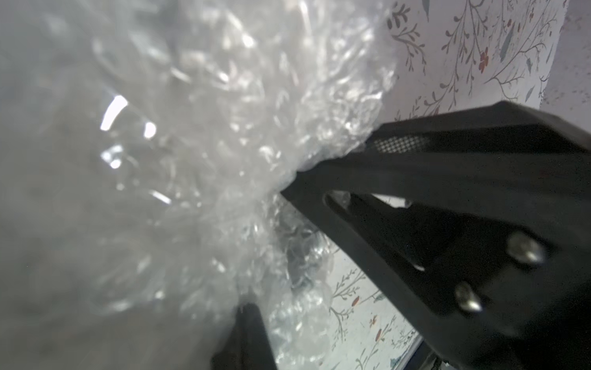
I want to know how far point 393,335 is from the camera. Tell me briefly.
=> 0.280 metres, roughly.
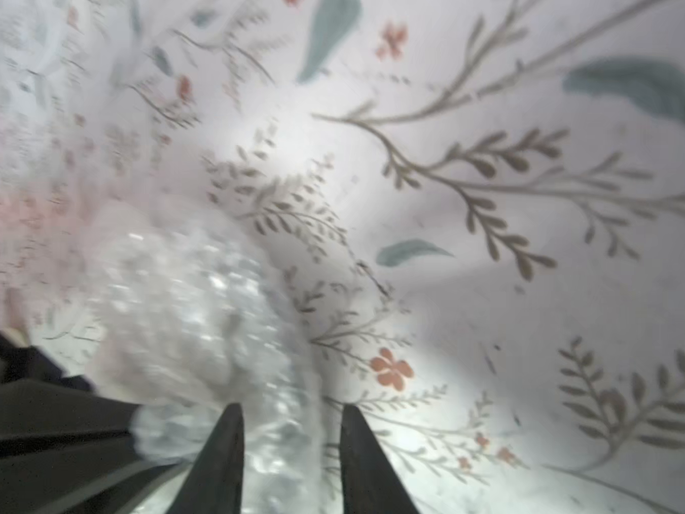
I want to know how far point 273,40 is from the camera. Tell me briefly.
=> 0.134 metres, roughly.
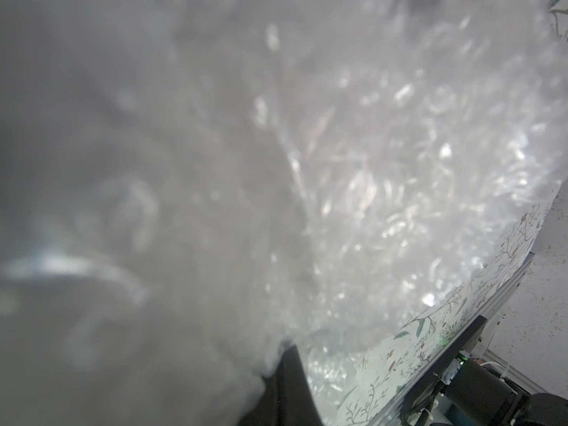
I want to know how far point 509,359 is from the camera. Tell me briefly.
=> 0.562 metres, roughly.
